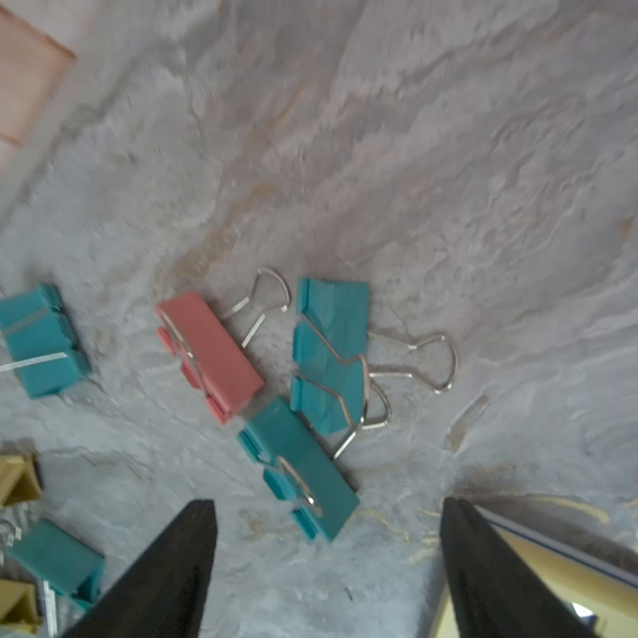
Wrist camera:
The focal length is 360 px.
After mirroring the image left-to-right, on which side of the gripper, right or left, would the teal clip seen at (48, 550) sit? Answer: Right.
When the gripper slides sideways to push the yellow clip seen at (2, 484), which side of the gripper trails, left or right, from the camera's view? Answer: Right.
To bring the pink binder clip seen at (218, 370) toward the teal clip seen at (48, 550), should the gripper drag it rightward in the image? Answer: No.
If you nudge a selection box from the yellow clip seen at (2, 484) to the pink binder clip seen at (218, 370) on this image using arrow keys, do you press left or right? Answer: Right.
